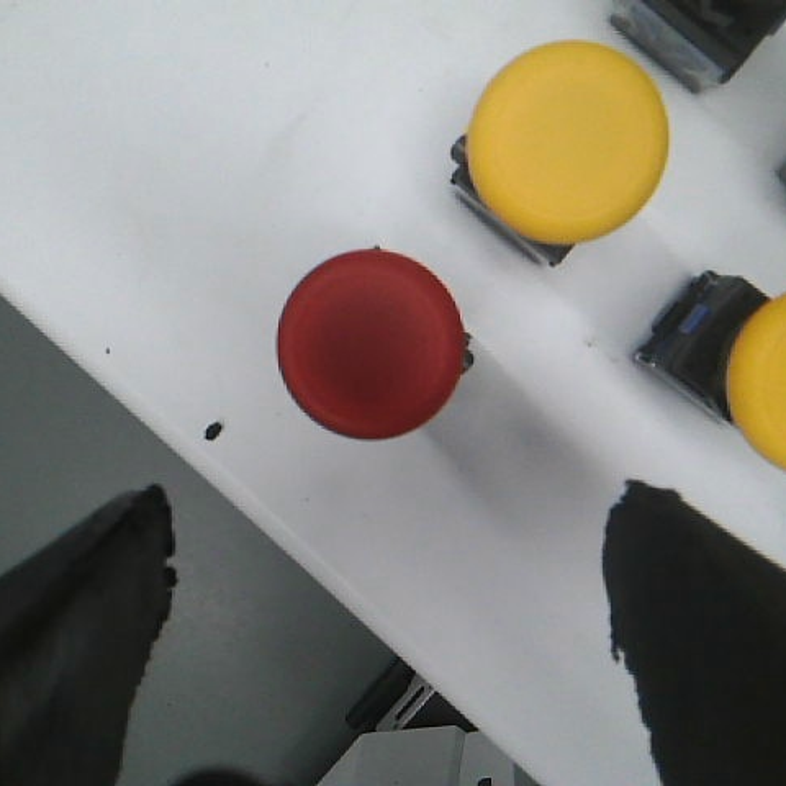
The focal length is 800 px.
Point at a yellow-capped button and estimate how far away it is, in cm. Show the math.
Pixel: (570, 131)
Endpoints: (496, 214), (640, 69)
Span in the image = sqrt((640 - 496)^2 + (214 - 69)^2) = 204 px
Real span ≈ 3.8 cm
Depth = focal length * real span / span in the image = 800 * 3.8 / 204 = 14.9 cm
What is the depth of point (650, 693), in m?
0.106
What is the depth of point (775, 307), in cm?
15.6
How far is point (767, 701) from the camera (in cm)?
7.8
